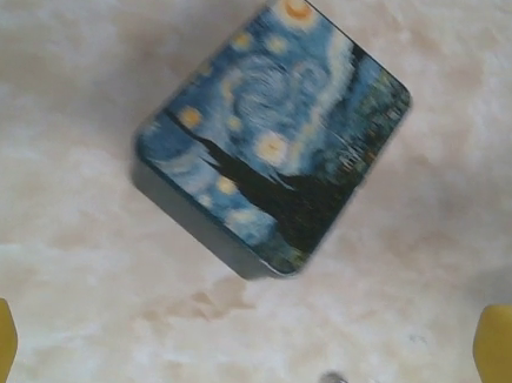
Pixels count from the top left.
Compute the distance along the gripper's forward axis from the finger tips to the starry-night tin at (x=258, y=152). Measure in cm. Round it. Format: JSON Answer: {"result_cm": 19}
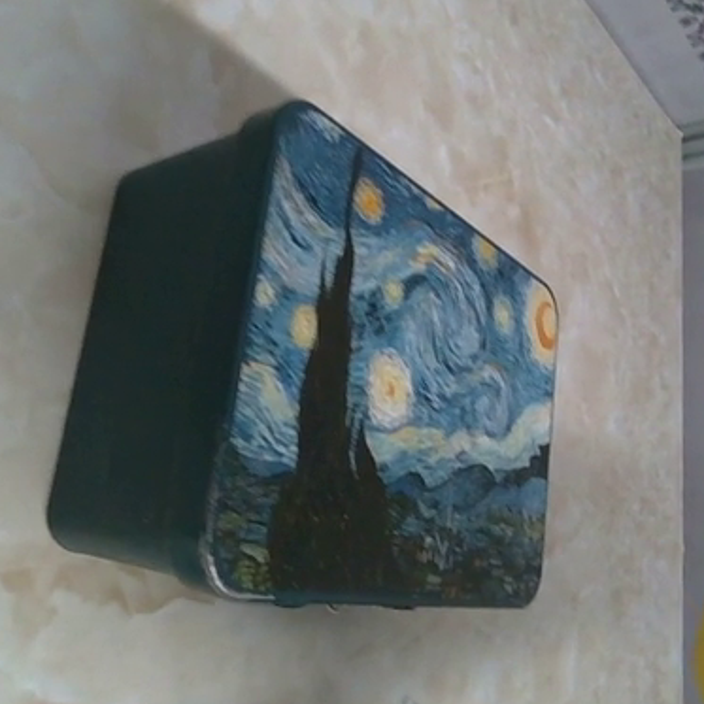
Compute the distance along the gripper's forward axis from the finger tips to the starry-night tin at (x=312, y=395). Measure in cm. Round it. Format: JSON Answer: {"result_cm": 10}
